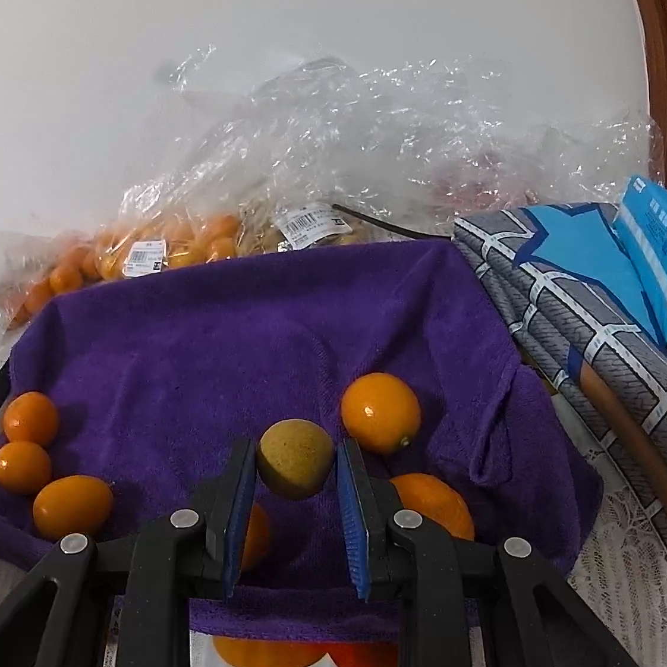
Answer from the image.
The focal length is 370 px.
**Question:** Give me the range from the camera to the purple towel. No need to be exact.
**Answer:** 22 cm

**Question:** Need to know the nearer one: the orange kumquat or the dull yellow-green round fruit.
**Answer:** the dull yellow-green round fruit

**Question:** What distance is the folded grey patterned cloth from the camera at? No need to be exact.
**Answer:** 12 cm

